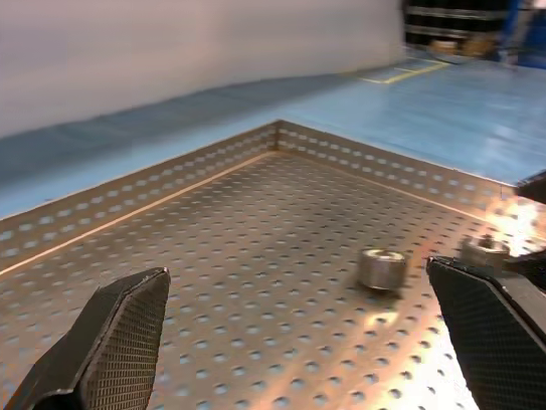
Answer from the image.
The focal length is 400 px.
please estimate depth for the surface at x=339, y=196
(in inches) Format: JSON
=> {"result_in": 15.7}
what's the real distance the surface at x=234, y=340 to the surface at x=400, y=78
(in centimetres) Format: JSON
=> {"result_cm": 79.7}
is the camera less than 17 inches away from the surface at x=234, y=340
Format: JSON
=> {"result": true}
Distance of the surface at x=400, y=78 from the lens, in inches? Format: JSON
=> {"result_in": 34.6}
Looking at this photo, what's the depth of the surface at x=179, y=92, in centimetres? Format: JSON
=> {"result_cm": 66.4}
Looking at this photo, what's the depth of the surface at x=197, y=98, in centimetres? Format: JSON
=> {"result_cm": 65.1}
